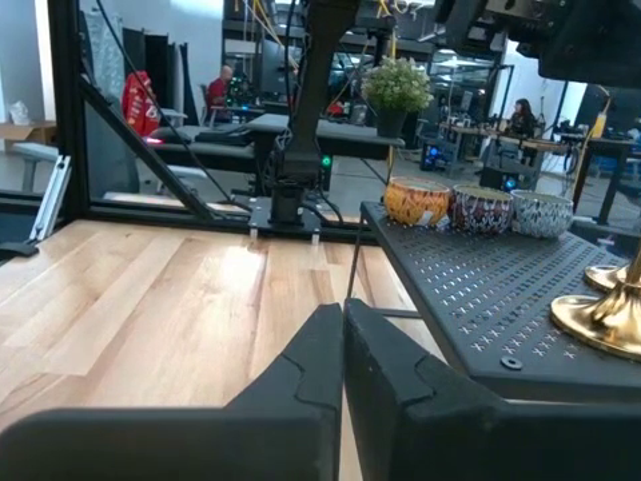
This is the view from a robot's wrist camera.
The 3D distance between the point at (630,334) and the point at (554,35) comes to 7 in.
Looking through the camera, the point at (630,334) is about 9 in away.
As far as I can tell, the point at (196,344) is 17 in from the camera.
The camera depth at the point at (554,35) is 9 in.
Seen from the camera, the point at (354,134) lies at a depth of 50 in.
The vector from the point at (196,344) to the point at (126,179) has a length of 21 in.
In this image, the depth of the point at (466,142) is roughly 155 in.
The point at (126,179) is at a depth of 33 in.
